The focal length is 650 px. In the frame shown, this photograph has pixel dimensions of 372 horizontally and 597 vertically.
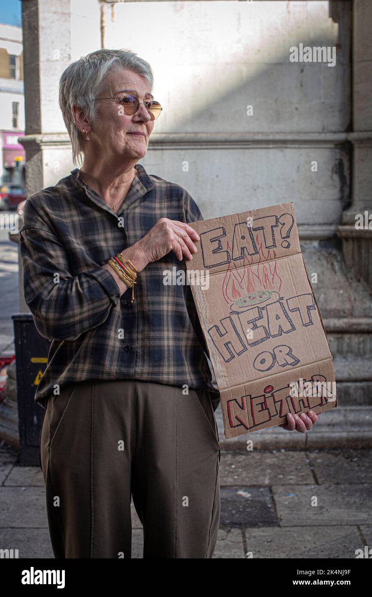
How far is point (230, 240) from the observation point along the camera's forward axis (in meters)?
2.00

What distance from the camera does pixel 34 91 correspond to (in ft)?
15.0

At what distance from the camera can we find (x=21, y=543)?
3.39 m

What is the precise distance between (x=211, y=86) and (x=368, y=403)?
2546 millimetres

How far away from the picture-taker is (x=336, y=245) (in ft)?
15.8

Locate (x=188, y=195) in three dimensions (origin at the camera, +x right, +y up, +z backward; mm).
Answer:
(9, 341, -2137)

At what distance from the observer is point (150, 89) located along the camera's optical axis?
2.02 m

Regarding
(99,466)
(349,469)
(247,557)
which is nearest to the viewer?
(99,466)

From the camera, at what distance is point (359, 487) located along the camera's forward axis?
392 centimetres

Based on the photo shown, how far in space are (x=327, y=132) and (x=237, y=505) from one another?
2.69 m

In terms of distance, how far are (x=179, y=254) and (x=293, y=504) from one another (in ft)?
7.72

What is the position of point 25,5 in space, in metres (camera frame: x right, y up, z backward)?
(-1.11, 2.04, -4.51)

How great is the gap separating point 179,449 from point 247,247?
65 cm

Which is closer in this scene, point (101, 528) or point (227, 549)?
point (101, 528)

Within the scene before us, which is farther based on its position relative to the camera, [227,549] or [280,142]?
[280,142]

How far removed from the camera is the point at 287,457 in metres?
4.41

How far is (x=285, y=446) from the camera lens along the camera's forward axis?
4.54 metres

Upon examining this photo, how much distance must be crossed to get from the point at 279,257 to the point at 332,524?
2.06 metres

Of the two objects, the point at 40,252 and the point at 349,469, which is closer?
the point at 40,252

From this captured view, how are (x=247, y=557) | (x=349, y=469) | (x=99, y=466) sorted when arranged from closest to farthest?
(x=99, y=466), (x=247, y=557), (x=349, y=469)

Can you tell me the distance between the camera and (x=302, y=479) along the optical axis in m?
4.05

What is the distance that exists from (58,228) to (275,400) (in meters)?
0.84

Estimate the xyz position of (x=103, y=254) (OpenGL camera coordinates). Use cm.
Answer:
(-25, 13, -194)
